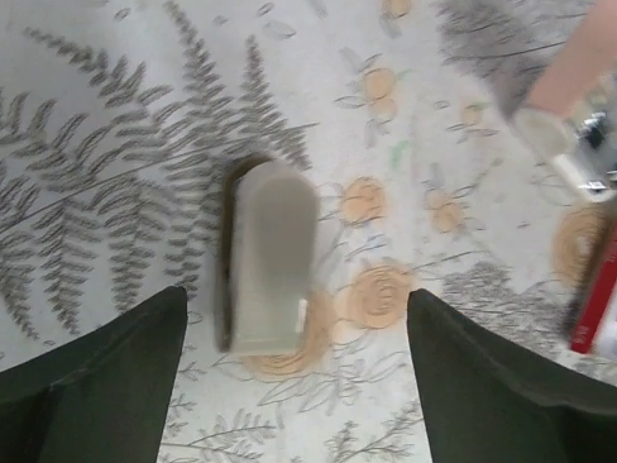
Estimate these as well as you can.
would 1 inch of forward travel leave the gripper short of the stapler at [563, 122]
Format: JSON
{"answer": true}
Do I correct left or right to get aligned with the stapler at [563, 122]? Format: JSON
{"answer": "right"}
